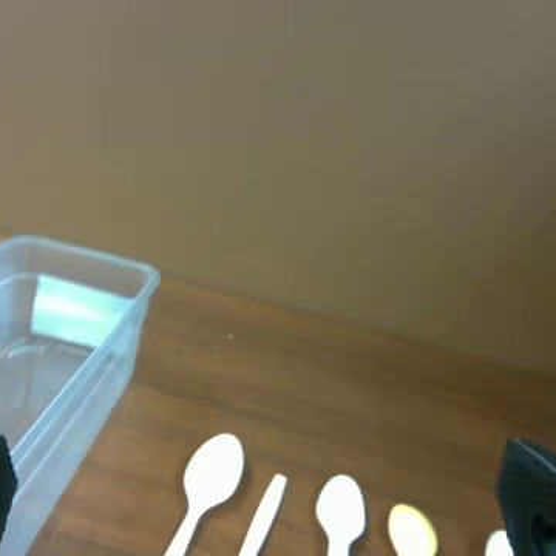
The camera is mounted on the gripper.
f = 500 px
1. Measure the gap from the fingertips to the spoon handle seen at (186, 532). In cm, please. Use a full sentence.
Measured from the fingertips, the spoon handle seen at (186, 532) is 25.1 centimetres away.
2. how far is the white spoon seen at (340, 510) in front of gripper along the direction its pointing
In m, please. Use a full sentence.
The approach depth from the fingertips to the white spoon seen at (340, 510) is about 0.173 metres.
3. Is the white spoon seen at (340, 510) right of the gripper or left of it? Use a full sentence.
From the hand's current position, the white spoon seen at (340, 510) is to the right.
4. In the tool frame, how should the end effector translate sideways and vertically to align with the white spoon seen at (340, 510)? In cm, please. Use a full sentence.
The sideways and vertical offset from the gripper's axis to the white spoon seen at (340, 510) is 5.7 centimetres right and 21.6 centimetres down.
